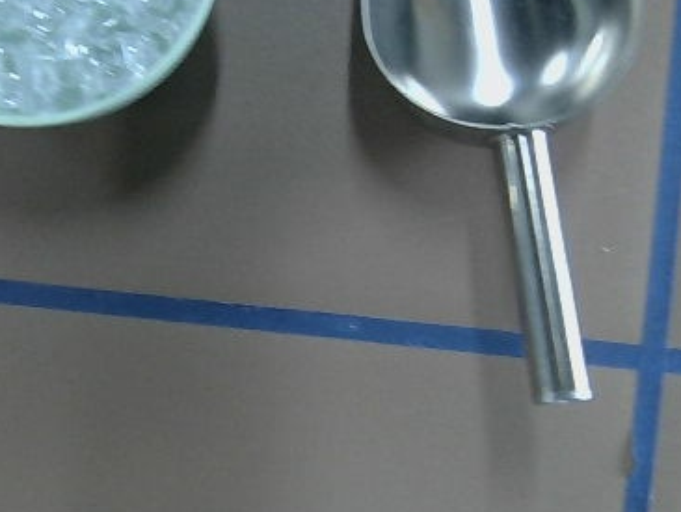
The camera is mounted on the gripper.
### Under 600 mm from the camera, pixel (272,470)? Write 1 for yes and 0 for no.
1

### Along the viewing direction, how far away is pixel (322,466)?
340 mm, roughly.

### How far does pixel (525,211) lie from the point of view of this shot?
Estimated at 302 mm.

